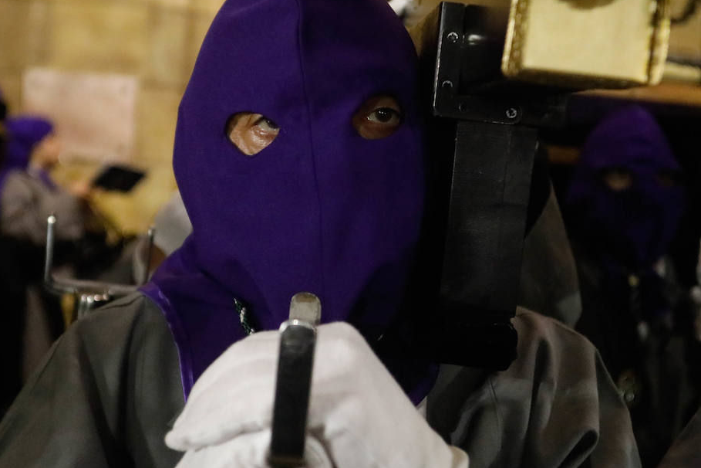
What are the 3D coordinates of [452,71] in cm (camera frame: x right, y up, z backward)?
(13, 20, -114)

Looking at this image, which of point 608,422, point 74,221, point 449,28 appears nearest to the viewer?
point 449,28

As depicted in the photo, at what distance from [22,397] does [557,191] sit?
321 centimetres

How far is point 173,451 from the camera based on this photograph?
134 cm

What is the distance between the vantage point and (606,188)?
3260 mm

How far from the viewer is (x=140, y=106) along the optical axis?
25.7 feet

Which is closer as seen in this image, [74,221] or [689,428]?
[689,428]

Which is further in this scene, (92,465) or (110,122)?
(110,122)

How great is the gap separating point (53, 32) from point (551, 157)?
508 centimetres

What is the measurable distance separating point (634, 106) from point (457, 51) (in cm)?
252

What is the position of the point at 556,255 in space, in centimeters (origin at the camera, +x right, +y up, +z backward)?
(48, -5, -215)

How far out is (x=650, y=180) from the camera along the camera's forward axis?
3.21 m

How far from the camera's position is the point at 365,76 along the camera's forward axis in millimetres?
1214

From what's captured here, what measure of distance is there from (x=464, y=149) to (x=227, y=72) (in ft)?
1.11

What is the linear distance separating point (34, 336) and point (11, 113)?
163 inches

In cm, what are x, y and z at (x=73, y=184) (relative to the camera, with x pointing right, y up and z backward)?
(-203, 36, -679)

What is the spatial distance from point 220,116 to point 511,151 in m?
0.39

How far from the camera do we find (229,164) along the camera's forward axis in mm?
1217

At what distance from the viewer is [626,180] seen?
3232 mm

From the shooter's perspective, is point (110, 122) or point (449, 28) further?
point (110, 122)

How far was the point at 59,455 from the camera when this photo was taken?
1.28m

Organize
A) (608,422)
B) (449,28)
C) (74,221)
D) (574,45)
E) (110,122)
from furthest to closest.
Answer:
1. (110,122)
2. (74,221)
3. (608,422)
4. (449,28)
5. (574,45)

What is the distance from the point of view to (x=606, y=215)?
10.5 ft
